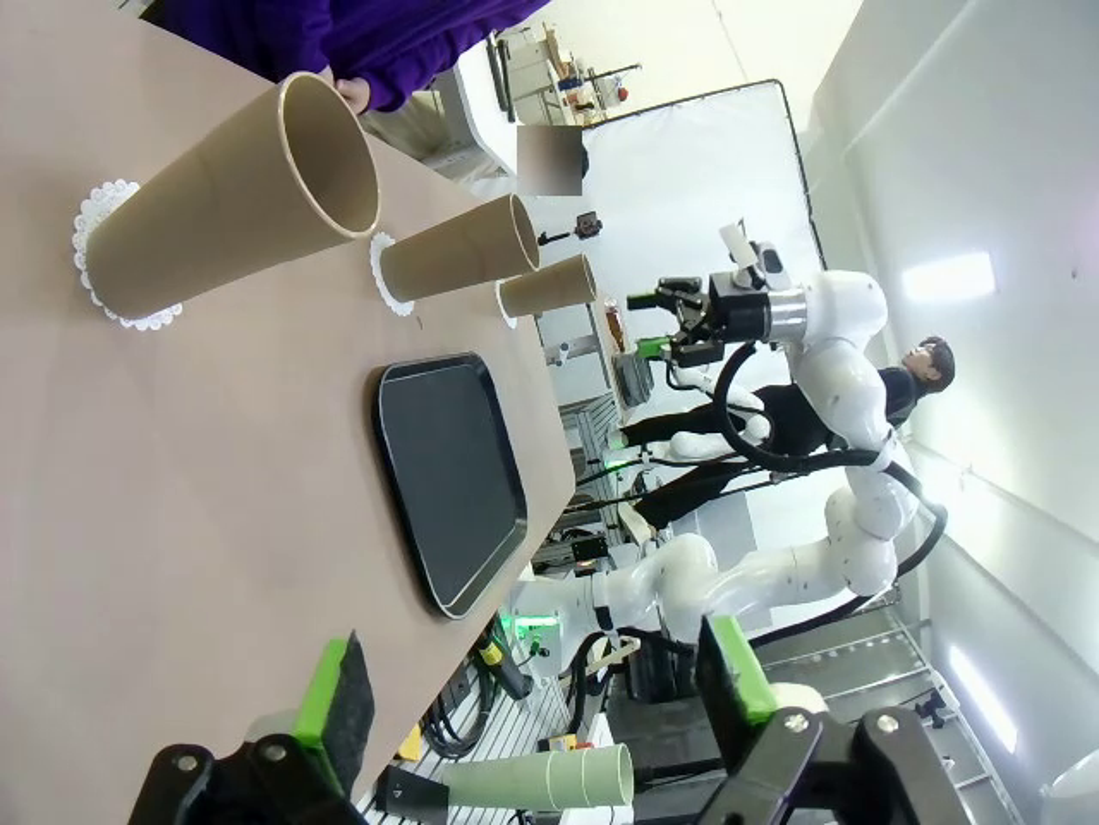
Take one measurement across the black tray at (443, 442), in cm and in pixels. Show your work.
True size ≈ 26.2 cm
Edges: (421, 361), (485, 587)
Size in the image = √((485 − 421)² + (587 − 361)²) = 235 px
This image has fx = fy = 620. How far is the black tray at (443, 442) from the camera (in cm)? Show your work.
Distance = focal length × true size ÷ size in the image = 620 × 26.2 ÷ 235 = 69.1 cm
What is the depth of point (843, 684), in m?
3.413
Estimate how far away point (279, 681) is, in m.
0.352
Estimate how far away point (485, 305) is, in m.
0.987
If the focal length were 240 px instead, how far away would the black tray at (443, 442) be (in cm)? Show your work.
Distance = focal length × true size ÷ size in the image = 240 × 26.2 ÷ 235 = 26.8 cm
